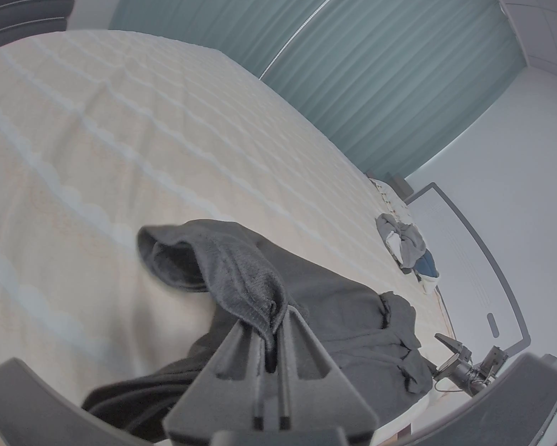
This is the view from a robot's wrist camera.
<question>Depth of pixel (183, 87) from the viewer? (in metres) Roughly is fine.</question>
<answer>roughly 0.29 m</answer>
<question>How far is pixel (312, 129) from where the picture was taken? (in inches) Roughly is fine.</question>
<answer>roughly 39 in</answer>
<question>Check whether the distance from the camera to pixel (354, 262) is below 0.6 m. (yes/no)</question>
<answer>yes</answer>
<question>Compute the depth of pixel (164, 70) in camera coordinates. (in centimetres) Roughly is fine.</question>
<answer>roughly 29 cm</answer>
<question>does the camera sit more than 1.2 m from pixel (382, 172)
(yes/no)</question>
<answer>yes</answer>
